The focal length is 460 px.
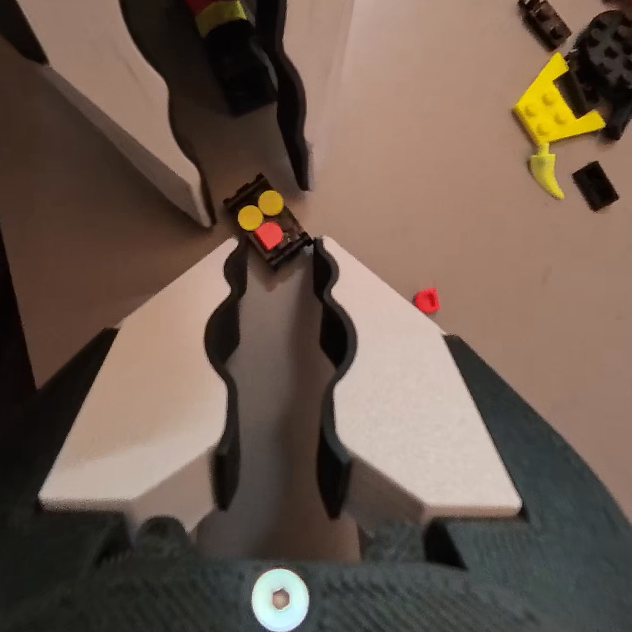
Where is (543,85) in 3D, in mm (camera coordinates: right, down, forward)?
(81, -83, 164)

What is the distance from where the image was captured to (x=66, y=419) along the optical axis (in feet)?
0.242

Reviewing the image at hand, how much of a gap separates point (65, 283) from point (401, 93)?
13.2 cm

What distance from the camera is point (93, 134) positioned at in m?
0.144

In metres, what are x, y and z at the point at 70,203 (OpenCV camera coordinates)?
(-0.081, -0.038, 0.145)

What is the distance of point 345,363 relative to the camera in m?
0.095

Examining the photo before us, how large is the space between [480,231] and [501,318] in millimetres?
32

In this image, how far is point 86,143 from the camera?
0.473 feet

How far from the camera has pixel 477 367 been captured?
0.294 feet

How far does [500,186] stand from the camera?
6.59 inches

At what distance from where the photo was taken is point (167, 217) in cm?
15.0

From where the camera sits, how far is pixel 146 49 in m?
0.145

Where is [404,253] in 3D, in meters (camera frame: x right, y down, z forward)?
(0.031, -0.023, 0.163)

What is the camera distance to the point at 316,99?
4.63 inches
